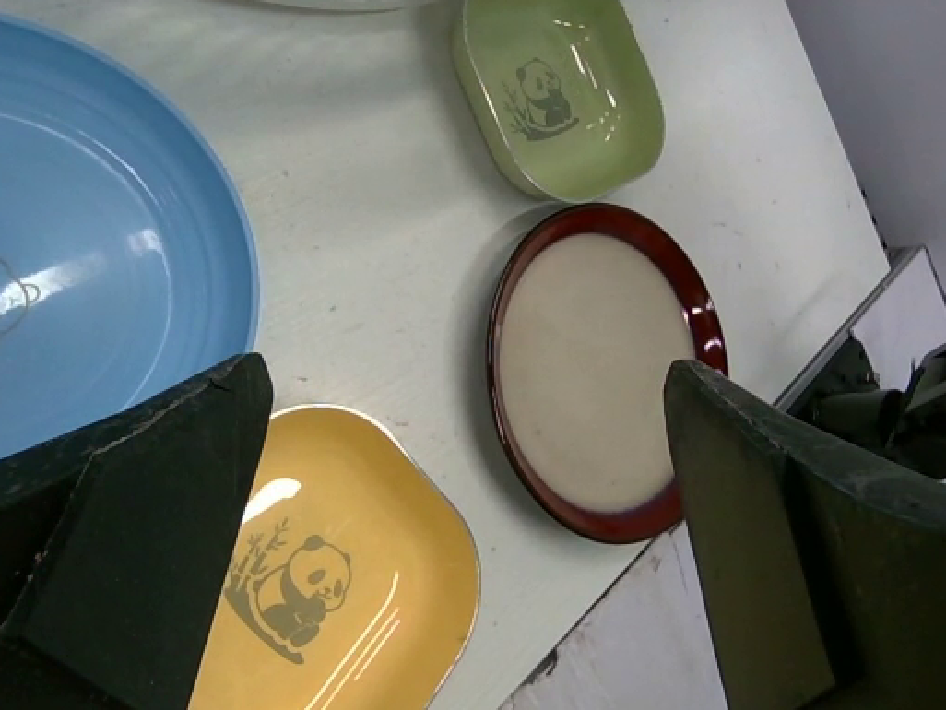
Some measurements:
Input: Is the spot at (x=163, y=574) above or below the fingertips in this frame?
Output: Below
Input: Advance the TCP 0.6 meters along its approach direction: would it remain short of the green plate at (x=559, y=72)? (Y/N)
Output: N
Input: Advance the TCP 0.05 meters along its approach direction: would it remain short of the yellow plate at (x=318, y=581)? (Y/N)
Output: N
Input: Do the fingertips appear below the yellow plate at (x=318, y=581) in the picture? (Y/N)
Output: N
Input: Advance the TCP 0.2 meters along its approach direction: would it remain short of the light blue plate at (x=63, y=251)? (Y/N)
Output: N
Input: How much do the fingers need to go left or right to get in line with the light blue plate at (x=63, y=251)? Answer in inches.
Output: Left by 6.5 inches
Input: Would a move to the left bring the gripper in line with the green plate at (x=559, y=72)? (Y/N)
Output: N
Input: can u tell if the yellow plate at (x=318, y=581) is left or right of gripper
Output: Left
